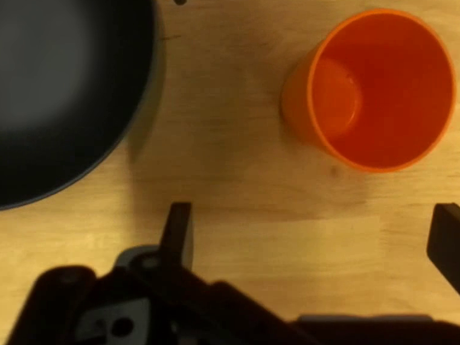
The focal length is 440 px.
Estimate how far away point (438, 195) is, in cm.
32.1
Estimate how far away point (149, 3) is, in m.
0.221
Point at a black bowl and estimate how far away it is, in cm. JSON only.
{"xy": [0, 63], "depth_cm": 26.5}
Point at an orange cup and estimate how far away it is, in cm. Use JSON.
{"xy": [367, 98], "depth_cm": 29.7}
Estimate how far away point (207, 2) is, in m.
0.282
